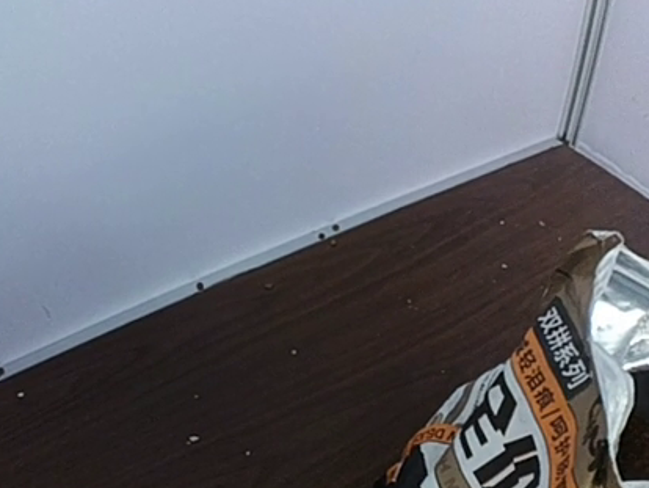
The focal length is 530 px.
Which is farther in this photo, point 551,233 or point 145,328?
point 551,233

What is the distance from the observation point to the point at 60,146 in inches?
18.13

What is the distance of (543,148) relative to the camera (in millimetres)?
847

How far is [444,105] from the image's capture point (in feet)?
2.303

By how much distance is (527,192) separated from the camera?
0.747 m

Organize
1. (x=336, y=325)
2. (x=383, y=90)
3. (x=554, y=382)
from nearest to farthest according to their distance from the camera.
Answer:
(x=554, y=382) < (x=336, y=325) < (x=383, y=90)

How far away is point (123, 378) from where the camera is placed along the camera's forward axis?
0.518 meters

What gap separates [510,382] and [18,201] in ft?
1.535

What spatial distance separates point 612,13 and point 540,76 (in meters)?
0.172

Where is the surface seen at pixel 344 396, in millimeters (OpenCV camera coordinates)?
(19, 148, 498)

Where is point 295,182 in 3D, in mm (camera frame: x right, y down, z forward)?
(-35, -75, 642)

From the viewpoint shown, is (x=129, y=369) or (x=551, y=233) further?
(x=551, y=233)

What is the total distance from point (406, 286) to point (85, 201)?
14.54 inches

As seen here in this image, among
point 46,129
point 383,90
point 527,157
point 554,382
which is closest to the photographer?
point 554,382

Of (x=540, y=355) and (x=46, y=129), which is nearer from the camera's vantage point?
(x=540, y=355)

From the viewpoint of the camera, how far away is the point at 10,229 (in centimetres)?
47.3

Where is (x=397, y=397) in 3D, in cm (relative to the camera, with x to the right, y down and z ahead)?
(7.1, 14.9, 49.4)

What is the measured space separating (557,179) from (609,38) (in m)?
0.267

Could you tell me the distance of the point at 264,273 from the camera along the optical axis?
0.632m

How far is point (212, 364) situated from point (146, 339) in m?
0.088

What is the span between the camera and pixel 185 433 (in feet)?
1.541

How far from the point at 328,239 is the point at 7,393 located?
0.435 metres

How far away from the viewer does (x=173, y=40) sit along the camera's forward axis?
465 millimetres
